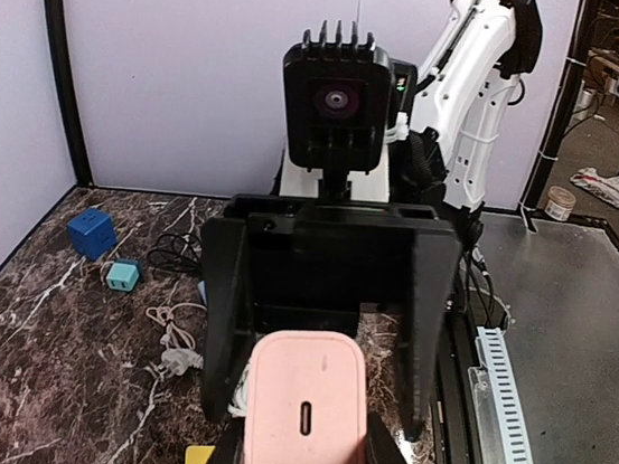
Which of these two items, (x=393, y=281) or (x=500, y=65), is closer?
(x=393, y=281)

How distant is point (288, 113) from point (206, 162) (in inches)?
27.15

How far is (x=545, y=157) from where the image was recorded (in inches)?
26.47

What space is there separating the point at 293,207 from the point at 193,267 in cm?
44.7

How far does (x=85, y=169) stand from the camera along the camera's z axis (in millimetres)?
799

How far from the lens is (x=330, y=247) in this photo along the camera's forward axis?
165mm

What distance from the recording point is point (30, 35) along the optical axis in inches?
21.28

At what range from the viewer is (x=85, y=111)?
0.727 meters

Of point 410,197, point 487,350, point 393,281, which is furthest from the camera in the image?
point 487,350

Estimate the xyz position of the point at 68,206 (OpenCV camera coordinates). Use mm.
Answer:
(-498, -53, 687)

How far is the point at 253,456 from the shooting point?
0.077 m

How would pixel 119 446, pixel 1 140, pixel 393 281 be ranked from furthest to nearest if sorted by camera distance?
pixel 1 140 → pixel 119 446 → pixel 393 281

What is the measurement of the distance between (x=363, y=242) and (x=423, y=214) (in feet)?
0.111

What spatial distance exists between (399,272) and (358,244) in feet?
0.079

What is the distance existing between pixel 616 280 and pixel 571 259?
116 mm

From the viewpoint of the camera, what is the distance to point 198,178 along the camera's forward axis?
0.807 metres

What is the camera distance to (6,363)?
0.389 metres

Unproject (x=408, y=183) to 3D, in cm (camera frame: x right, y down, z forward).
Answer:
(7.0, -3.4, 26.5)

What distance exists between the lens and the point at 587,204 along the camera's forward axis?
94.83 inches

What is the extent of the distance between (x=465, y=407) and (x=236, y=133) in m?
0.624

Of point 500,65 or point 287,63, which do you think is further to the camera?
point 500,65

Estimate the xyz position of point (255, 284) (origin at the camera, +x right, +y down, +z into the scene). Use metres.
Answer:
(-0.026, 0.025, 0.181)

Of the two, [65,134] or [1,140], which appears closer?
[1,140]
